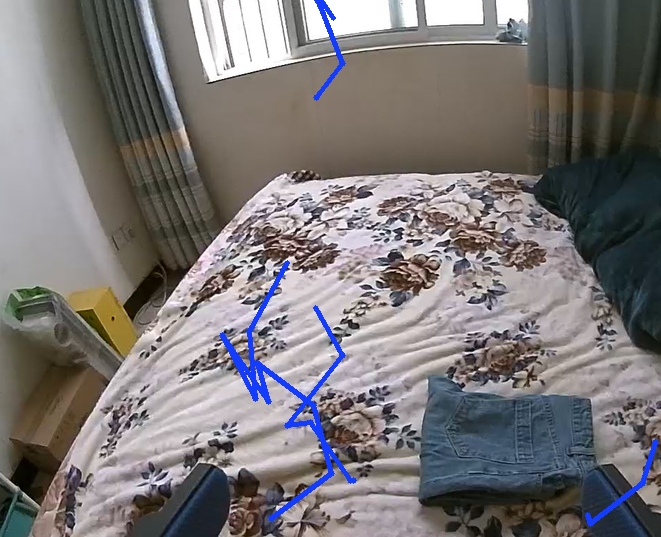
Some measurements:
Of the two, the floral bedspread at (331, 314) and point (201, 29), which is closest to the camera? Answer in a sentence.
The closer one is the floral bedspread at (331, 314).
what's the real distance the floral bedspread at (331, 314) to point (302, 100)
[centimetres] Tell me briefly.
Roughly 117 centimetres.
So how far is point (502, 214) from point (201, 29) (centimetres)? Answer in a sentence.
It comes to 161 centimetres.
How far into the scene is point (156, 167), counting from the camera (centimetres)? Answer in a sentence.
It's about 203 centimetres away.
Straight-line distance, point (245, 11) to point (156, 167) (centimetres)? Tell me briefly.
About 89 centimetres.
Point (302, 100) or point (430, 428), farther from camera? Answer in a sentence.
Point (302, 100) is the farther one.
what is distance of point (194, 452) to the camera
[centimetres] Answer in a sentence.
It's 76 centimetres away.
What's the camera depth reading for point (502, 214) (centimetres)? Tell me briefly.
Roughly 126 centimetres from the viewpoint.
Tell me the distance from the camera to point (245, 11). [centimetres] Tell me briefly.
Estimated at 185 centimetres.
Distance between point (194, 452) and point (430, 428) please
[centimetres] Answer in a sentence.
That's roughly 46 centimetres.
